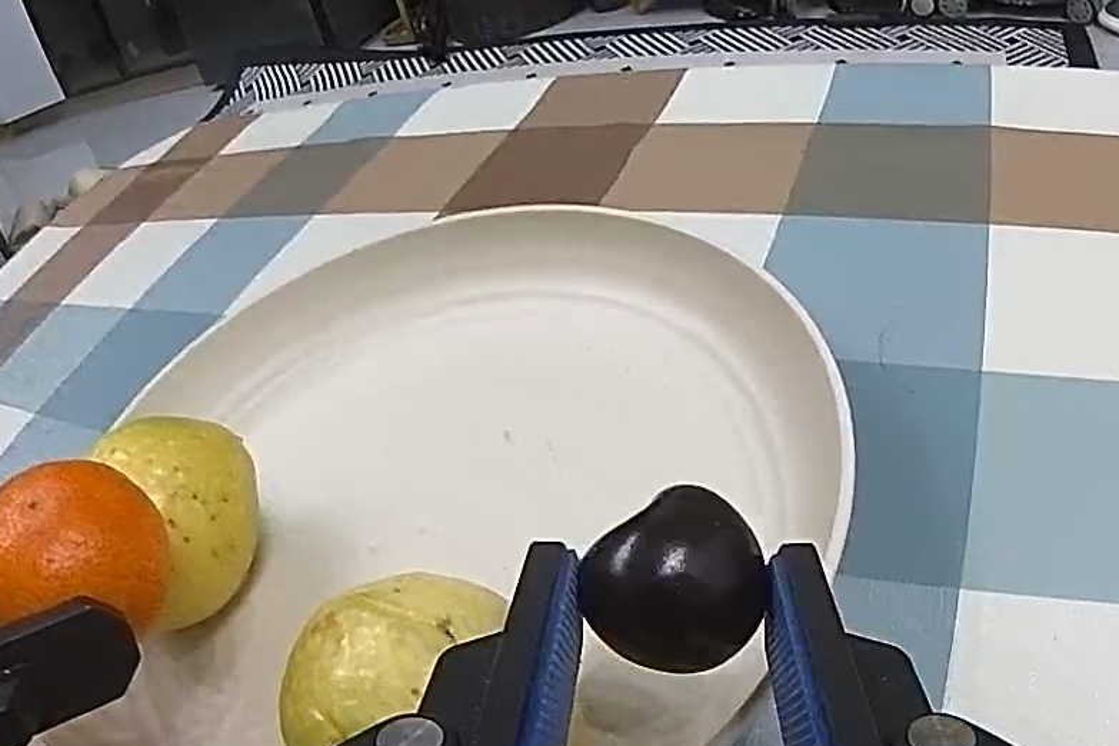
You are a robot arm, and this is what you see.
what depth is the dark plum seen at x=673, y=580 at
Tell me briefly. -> The depth of the dark plum seen at x=673, y=580 is 114 mm.
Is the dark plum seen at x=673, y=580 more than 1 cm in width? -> yes
